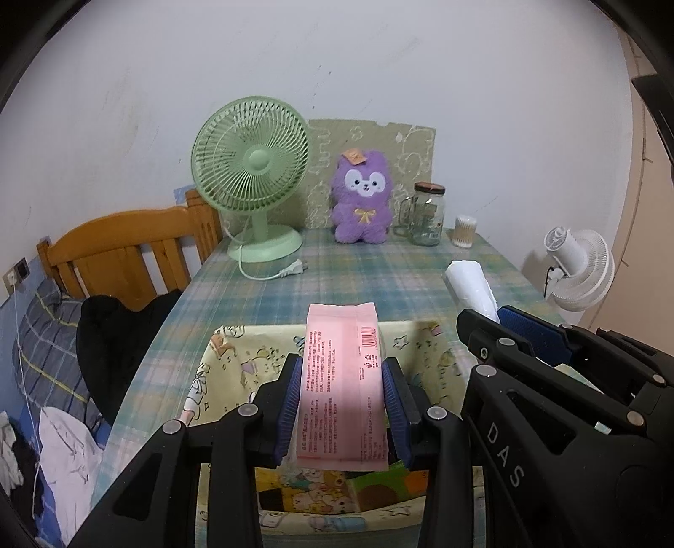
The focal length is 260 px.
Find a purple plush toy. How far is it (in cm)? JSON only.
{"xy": [361, 198], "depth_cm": 52.9}
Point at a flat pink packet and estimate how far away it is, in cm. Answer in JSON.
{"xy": [341, 337], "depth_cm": 13.2}
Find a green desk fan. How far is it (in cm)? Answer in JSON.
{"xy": [251, 169], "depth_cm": 36.5}
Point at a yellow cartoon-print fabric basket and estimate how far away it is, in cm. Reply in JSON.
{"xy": [228, 350], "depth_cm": 20.6}
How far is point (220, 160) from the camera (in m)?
0.34
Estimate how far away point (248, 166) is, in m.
0.36
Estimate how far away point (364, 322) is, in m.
0.14
